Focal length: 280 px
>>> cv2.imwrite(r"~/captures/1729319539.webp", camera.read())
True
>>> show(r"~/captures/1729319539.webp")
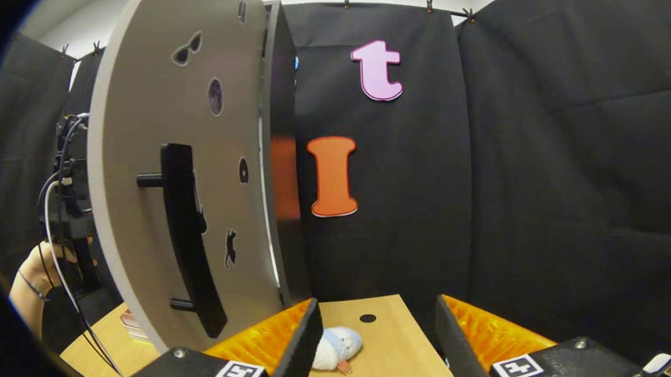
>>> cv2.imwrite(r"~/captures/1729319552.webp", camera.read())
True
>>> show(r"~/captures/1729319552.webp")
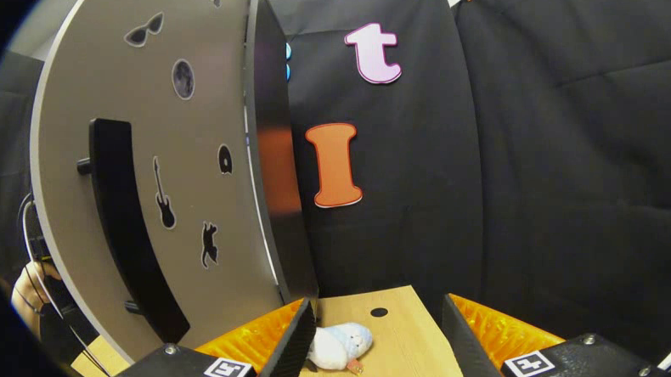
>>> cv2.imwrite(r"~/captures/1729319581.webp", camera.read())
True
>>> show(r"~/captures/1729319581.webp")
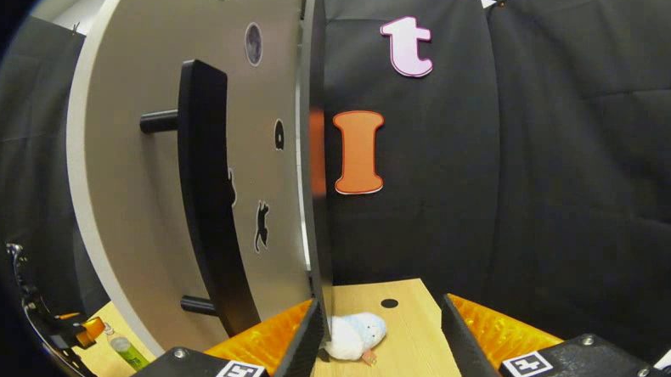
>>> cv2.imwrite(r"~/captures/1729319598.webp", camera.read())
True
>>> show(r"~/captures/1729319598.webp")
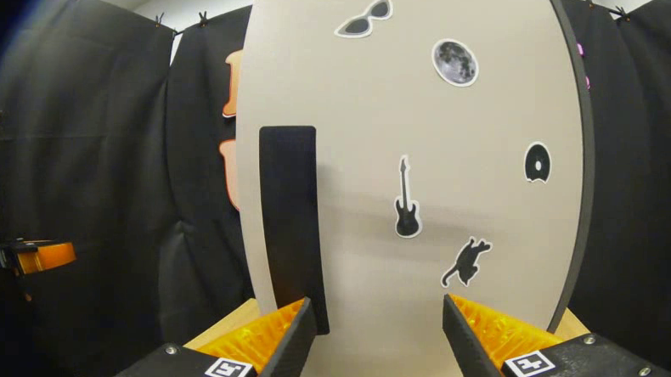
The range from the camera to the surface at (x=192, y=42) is eighty centimetres.
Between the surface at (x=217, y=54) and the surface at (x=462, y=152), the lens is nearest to the surface at (x=462, y=152).
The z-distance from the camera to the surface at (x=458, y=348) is ten centimetres.
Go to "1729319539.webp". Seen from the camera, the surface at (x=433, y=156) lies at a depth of seventy-seven centimetres.
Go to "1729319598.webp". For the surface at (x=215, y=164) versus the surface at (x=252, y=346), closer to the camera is the surface at (x=252, y=346).
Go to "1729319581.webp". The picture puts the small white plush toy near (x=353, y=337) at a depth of forty-four centimetres.
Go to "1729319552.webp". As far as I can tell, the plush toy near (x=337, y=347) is forty-four centimetres from the camera.
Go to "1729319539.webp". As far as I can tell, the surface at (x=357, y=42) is seventy-three centimetres from the camera.
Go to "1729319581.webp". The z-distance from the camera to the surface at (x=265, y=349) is ten centimetres.
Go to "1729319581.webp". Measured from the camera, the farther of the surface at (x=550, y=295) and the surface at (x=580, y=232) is the surface at (x=550, y=295).
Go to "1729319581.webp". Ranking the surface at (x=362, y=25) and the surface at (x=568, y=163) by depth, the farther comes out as the surface at (x=362, y=25).
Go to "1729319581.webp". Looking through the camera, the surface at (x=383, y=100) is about sixty-nine centimetres away.
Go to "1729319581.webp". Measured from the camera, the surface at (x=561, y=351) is five centimetres away.
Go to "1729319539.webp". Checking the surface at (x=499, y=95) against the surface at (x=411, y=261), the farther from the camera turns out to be the surface at (x=411, y=261).
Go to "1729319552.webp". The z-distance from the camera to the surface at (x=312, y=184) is seventy-four centimetres.
